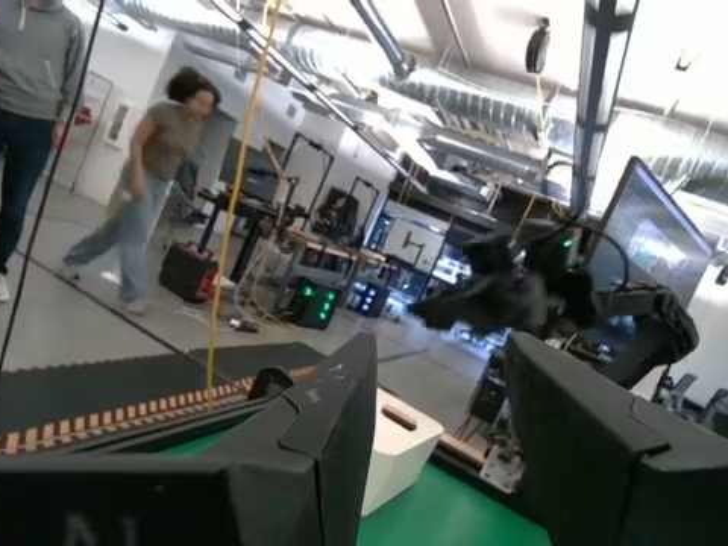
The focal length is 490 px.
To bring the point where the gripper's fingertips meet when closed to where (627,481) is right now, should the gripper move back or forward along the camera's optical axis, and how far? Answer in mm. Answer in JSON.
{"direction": "back", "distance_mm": 50}

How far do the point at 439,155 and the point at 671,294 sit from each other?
16.244ft

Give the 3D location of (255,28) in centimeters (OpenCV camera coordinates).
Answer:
(-103.9, -236.4, 481.2)

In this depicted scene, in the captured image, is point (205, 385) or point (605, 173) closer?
point (205, 385)

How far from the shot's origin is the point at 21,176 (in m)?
2.674

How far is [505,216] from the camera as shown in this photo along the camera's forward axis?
532.4 centimetres

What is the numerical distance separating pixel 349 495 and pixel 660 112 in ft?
14.432

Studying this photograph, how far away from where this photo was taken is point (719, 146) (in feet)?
11.123

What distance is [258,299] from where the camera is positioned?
4.459m

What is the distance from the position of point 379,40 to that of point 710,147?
8.501ft

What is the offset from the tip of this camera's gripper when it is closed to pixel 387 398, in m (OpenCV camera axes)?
(0.019, 0.165, 0.617)

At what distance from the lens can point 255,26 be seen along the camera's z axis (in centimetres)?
480.2

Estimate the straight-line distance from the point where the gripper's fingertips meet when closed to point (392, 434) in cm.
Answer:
56.9

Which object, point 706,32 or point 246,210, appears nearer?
point 706,32

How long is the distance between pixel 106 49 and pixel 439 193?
3830 millimetres

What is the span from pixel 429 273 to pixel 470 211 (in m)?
0.828

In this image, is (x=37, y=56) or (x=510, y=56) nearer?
(x=37, y=56)

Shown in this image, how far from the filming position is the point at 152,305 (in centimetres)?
360.2

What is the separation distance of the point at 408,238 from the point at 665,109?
2695 mm

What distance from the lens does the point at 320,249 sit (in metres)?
4.752

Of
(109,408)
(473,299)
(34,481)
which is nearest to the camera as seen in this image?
(34,481)

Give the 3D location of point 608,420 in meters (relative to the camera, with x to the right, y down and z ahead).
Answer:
(0.033, 0.020, 0.064)

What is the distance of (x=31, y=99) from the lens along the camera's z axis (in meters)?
2.502

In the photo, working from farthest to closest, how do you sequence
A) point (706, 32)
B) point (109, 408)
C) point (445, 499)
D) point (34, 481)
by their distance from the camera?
point (706, 32) → point (109, 408) → point (445, 499) → point (34, 481)

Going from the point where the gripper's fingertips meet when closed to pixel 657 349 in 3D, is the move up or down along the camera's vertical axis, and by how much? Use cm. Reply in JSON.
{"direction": "down", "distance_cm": 9.7}

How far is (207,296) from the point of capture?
404.3cm

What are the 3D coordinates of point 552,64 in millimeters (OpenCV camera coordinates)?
(1449, -1599, 3681)
